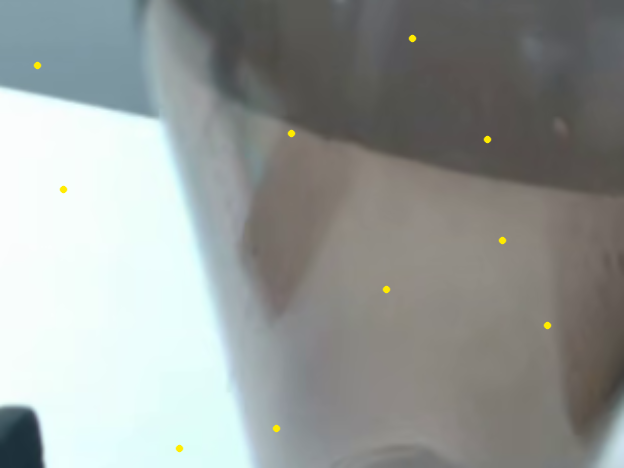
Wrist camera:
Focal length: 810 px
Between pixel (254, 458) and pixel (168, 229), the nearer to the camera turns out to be pixel (254, 458).
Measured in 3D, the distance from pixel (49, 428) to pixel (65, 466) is 0.012m.
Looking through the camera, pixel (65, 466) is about 0.213m away.
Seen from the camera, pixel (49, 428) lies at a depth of 0.220m.
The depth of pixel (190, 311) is 0.244m.
